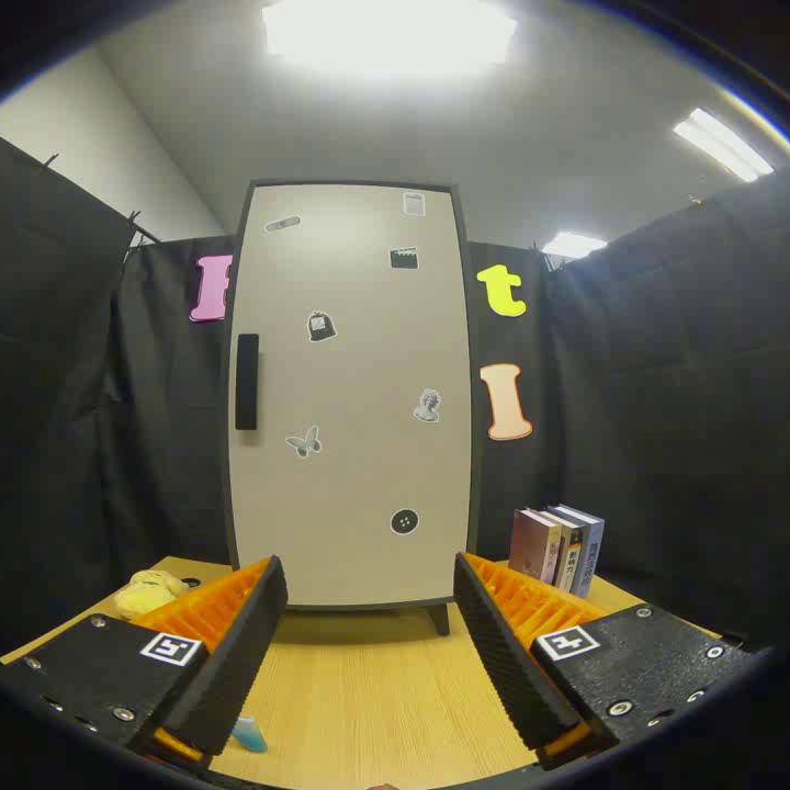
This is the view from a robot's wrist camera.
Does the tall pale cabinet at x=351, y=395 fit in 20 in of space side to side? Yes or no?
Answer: Yes.
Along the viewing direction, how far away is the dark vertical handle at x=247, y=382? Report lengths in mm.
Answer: Around 454 mm.
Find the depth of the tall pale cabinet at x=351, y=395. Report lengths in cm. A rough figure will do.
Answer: Around 48 cm.
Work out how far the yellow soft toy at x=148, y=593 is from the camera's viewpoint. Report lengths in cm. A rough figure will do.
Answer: Around 50 cm.
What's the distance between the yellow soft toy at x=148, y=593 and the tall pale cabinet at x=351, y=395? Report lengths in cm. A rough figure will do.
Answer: Around 58 cm.
